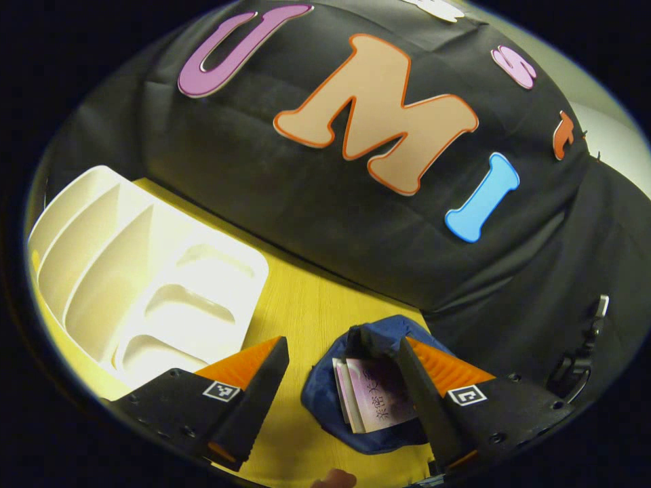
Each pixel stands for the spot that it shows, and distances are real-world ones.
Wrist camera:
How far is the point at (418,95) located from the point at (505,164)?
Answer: ~31.9 cm
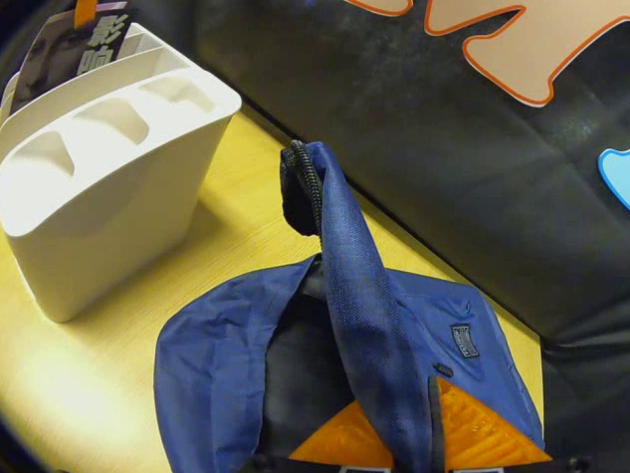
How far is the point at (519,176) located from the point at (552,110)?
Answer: ~13.2 cm
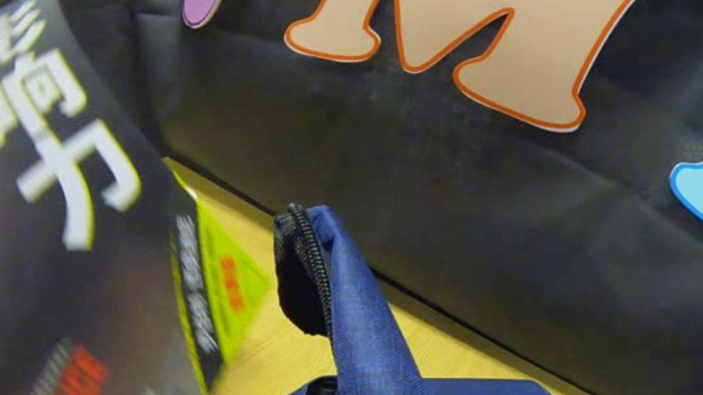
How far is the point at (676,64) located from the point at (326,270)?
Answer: ~46.0 cm
